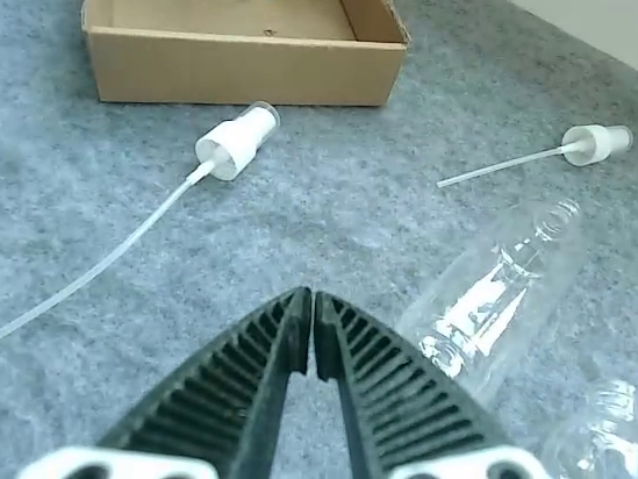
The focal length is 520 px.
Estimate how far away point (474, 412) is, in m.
0.085
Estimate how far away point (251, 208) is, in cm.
23.7
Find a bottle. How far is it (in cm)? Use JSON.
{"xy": [481, 315], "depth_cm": 22.7}
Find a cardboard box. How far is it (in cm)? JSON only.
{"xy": [166, 42], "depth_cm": 23.5}
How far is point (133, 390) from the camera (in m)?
0.178
